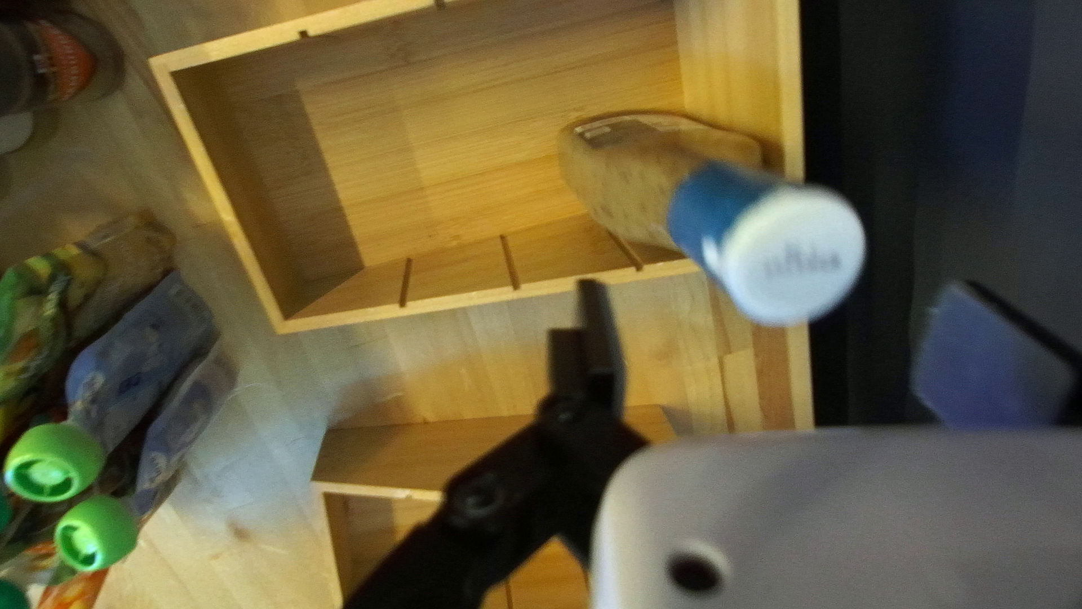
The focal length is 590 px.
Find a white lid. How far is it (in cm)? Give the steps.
Position in the image: (786, 256)
Edges: (731, 298), (855, 212)
Apparent size = √((855 - 731)² + (298 - 212)²) = 151 px
Physical size ≈ 4.3 cm
Distance = focal length × physical size / apparent size = 590 × 4.3 / 151 = 16.8 cm
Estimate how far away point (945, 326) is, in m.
0.147
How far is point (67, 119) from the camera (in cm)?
32.6
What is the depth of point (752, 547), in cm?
7.3
